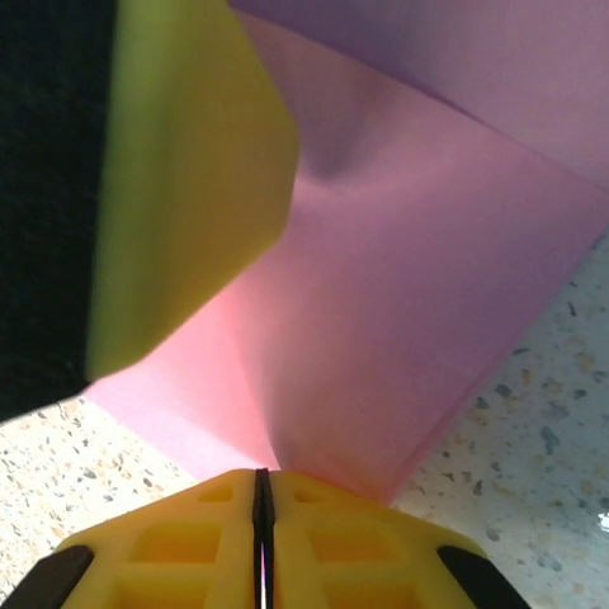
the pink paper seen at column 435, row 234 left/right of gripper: Right.
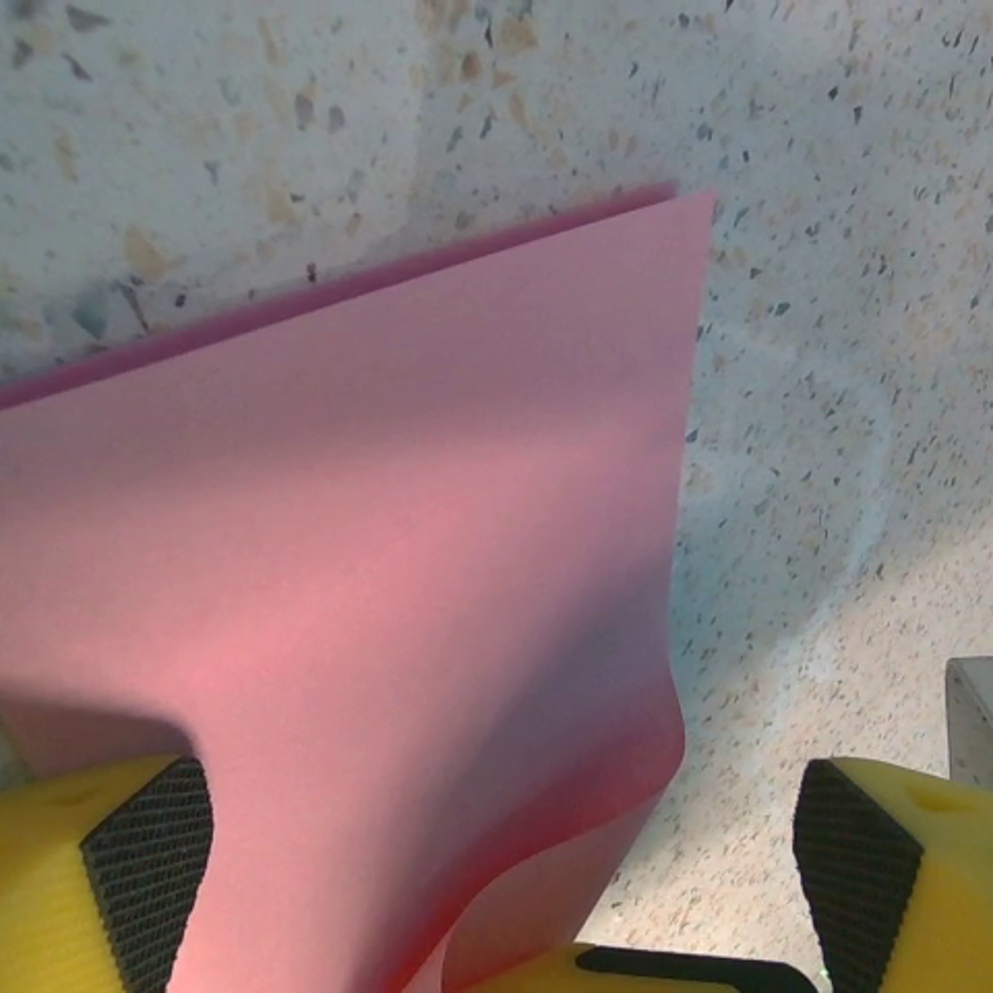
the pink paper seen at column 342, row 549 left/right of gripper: Left.
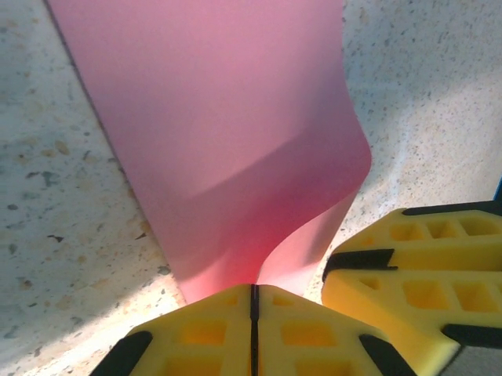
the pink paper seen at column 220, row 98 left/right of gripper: Left.
